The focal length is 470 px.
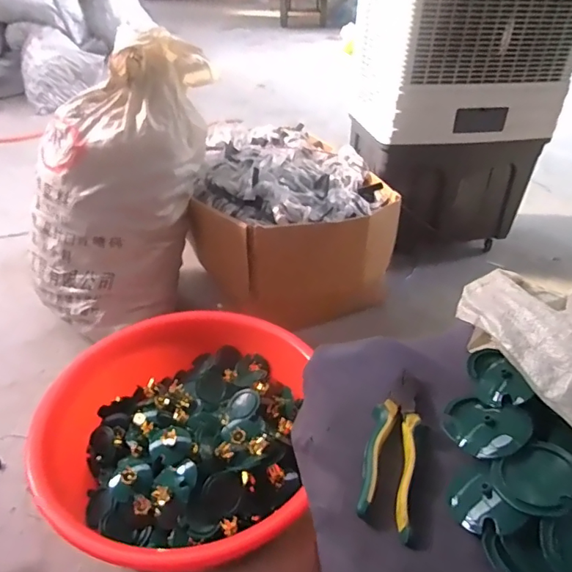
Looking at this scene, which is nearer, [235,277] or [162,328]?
[162,328]

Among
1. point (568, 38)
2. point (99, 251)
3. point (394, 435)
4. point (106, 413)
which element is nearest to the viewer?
point (394, 435)

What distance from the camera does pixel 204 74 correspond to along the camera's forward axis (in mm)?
1222

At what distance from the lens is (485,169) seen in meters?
1.479

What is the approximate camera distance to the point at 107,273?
1160mm

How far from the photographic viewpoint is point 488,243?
1646mm

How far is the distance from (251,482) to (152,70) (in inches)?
35.28

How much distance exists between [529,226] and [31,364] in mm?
1662

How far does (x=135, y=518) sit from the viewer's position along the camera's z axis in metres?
0.828

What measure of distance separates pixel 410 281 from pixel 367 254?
0.363 meters

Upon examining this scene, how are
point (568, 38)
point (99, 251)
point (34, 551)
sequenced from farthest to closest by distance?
point (568, 38), point (99, 251), point (34, 551)

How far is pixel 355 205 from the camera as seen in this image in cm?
118.9

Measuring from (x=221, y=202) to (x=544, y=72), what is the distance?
3.158ft

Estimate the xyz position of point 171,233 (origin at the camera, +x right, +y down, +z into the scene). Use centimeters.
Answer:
(-29.8, -13.7, 122.7)

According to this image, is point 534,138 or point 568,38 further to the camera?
point 534,138

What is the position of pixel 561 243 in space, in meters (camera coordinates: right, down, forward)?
(0.916, -0.143, 1.562)

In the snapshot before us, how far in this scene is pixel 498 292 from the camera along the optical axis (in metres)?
0.503

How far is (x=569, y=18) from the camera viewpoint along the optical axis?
122.9cm

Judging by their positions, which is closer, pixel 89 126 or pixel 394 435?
pixel 394 435

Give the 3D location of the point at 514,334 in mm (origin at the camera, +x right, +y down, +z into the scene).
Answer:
(222, 47, 457)

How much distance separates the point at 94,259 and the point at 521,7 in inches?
48.94

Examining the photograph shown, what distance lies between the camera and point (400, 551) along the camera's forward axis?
41.1 cm

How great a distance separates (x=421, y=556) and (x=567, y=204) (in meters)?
1.960
